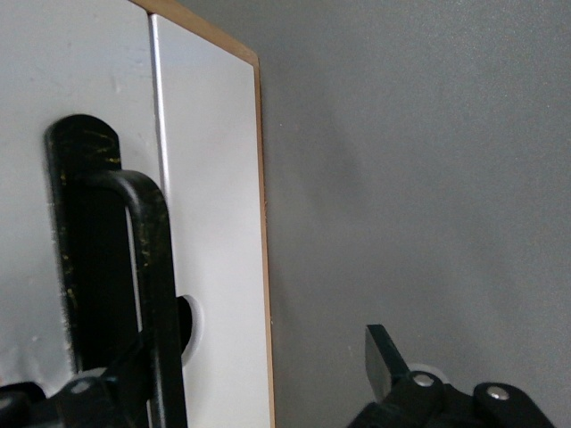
Q: Which horizontal and vertical shift centers the end effector on the black bar handle located at x=153, y=259? In metres, please. Round it. Reply in plain English.
A: Move the gripper 0.04 meters to the left and 0.05 meters up.
